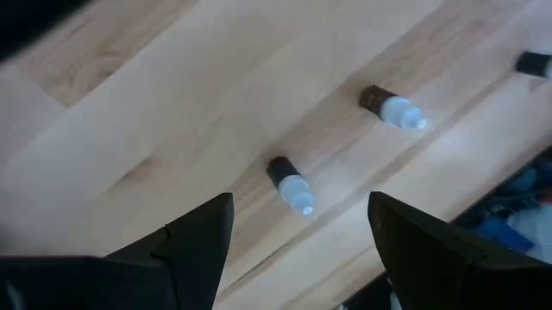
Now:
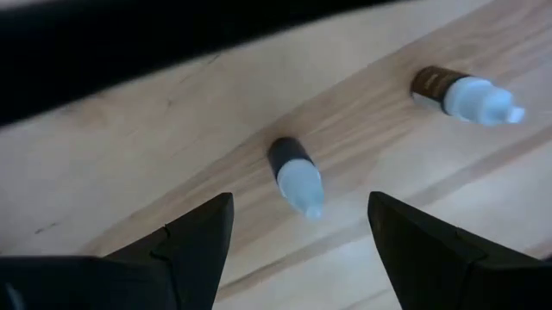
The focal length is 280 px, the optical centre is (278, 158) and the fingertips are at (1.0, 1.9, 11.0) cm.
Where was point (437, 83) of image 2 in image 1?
[374, 102]
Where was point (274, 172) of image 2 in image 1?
[275, 184]
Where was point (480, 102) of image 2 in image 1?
[401, 115]
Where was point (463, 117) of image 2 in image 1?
[393, 124]
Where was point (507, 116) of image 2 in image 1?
[417, 125]
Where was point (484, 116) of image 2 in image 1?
[404, 125]
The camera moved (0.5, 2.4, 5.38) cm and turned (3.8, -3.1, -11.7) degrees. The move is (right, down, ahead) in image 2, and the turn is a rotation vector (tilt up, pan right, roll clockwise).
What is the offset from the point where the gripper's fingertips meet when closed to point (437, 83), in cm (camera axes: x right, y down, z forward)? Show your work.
Same point in image 1: (374, 102)
Lens distortion: small
With the camera's turn undone = (374, 102) rotated by (-3.8, 3.1, 11.7) degrees = (398, 142)
Shift in y = 142 - 83 = 59 px
Pixels from centre = 142 - 158 = -16 px
Depth = (focal length × move down - pixels from centre × move ahead) / shift = (280 × 2.4 - (-16) × 5.38) / 59 = (672 - (-86.08)) / 59 = 758.08 / 59 = 12.8 cm
Right of the camera = (x - centre x) × depth / focal length = (437 - 278) × 12.8 / 280 = 7.3 cm
Down from the camera = (y - centre y) × depth / focal length = (83 - 158) × 12.8 / 280 = -3.4 cm
Offset = (right, down, depth) - fingertips = (7.3, -3.4, 12.8) - (1.0, 1.9, 11.0) = (6.3, -5.3, 1.8) cm
Between the fingers? no
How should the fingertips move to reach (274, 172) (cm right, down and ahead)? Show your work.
Same point in image 1: (275, 184)
Lens distortion: small
With the camera's turn undone = (275, 184) rotated by (-3.8, 3.1, 11.7) degrees = (283, 203)
Shift in y = 203 - 172 = 31 px
Pixels from centre = 203 - 158 = 45 px
Depth = (focal length × move down - pixels from centre × move ahead) / shift = (280 × 2.4 - 45 × 5.38) / 31 = (672 - 242.1) / 31 = 429.9 / 31 = 13.9 cm
Right of the camera = (x - centre x) × depth / focal length = (274 - 278) × 13.9 / 280 = -0.2 cm
Down from the camera = (y - centre y) × depth / focal length = (172 - 158) × 13.9 / 280 = 0.7 cm
Offset = (right, down, depth) - fingertips = (-0.2, 0.7, 13.9) - (1.0, 1.9, 11.0) = (-1.2, -1.2, 2.9) cm
Between the fingers? no
